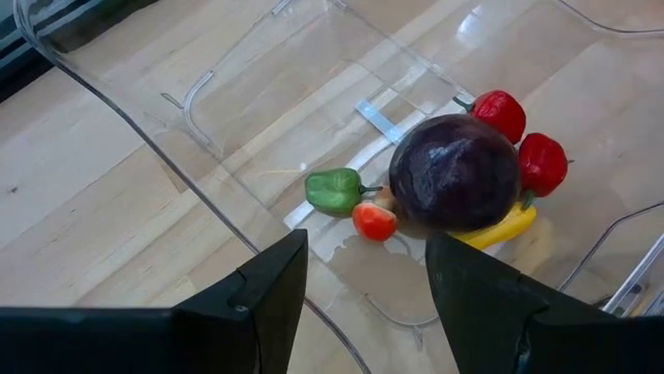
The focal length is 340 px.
> Does the small green pepper @ (334,191) appear deeper in the image than the dark purple round vegetable @ (454,172)? (yes/no)
Yes.
> If I'm looking through this camera, how far away is the surface at (57,205)?
23.2 cm.
> Is the separation between the surface at (316,258) and the camera under 15 cm? (yes/no)
No.
> What is the depth value of the surface at (347,122)?
23.0 cm.
> What's the distance to the surface at (107,245) from the camera position?
22.3 cm.
